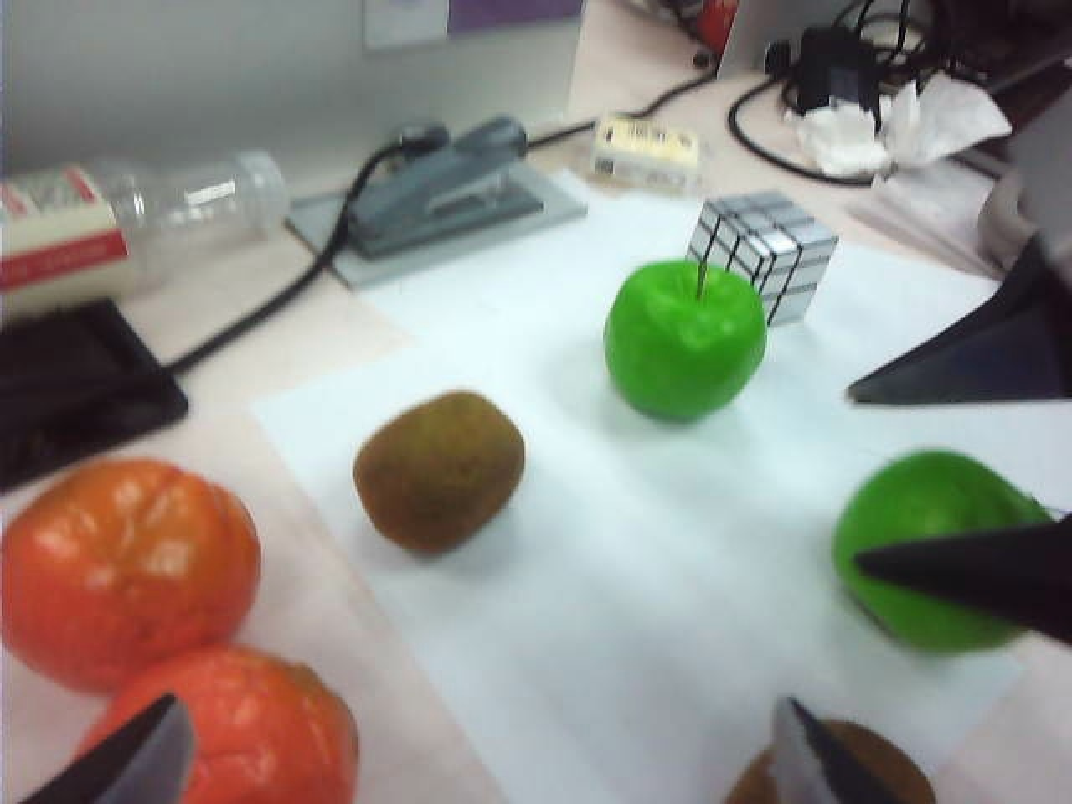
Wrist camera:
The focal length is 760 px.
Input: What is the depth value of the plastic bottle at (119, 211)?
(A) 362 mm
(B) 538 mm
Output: A
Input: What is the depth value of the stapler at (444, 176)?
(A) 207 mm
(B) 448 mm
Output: B
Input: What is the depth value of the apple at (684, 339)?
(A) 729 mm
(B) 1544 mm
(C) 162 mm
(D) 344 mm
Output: D
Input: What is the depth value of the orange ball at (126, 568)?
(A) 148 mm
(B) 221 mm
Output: B
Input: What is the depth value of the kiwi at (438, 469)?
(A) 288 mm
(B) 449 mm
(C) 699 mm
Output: A
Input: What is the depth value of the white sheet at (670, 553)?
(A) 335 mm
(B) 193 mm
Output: A
